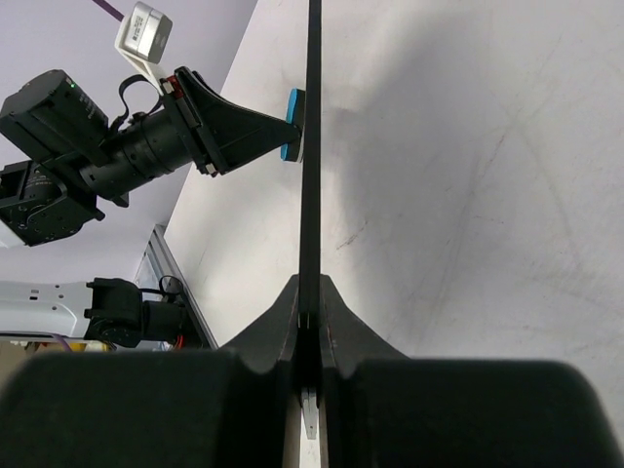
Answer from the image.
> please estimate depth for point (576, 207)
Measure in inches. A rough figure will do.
about 9 in
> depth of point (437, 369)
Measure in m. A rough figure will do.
about 0.03 m
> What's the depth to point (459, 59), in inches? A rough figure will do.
about 13 in
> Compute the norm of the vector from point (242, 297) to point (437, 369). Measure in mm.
about 494 mm
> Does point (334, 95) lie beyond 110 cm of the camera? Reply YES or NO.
NO
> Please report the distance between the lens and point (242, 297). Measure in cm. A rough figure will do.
about 51 cm
